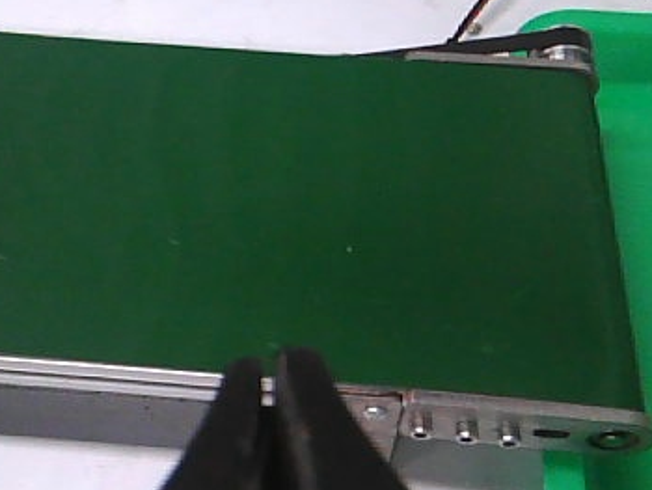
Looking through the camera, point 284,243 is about 33.4 centimeters away.
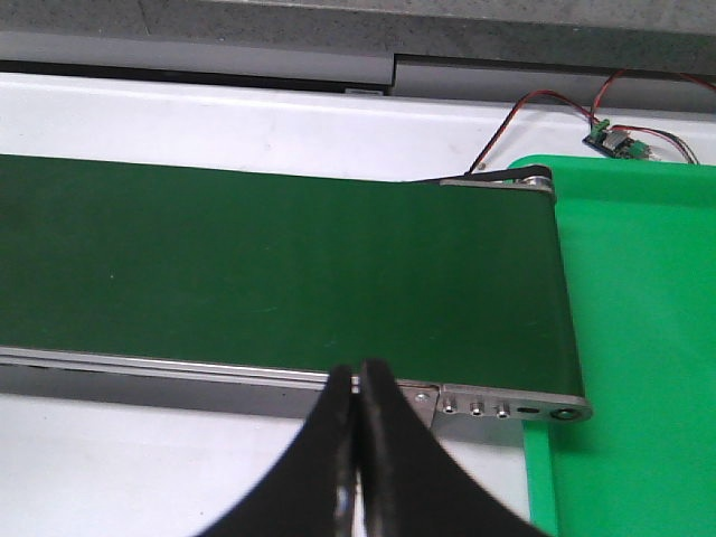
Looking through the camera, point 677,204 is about 45.8 centimeters away.
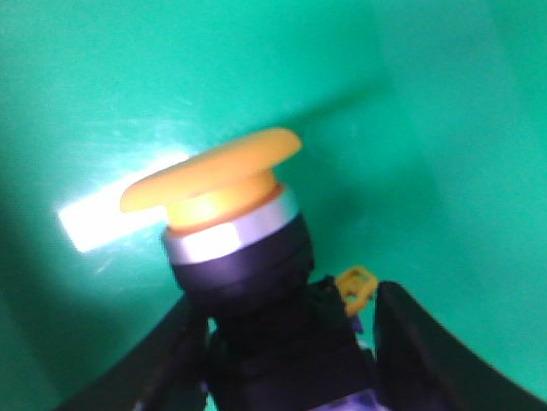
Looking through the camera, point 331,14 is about 14.5 centimeters away.
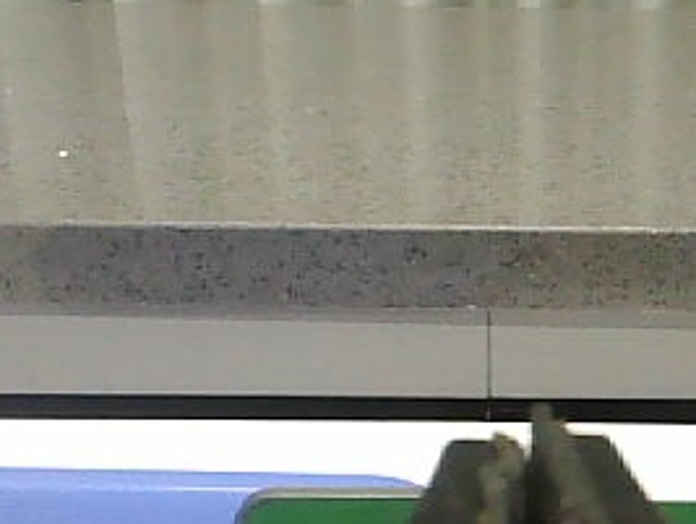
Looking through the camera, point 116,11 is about 114.2 centimeters away.
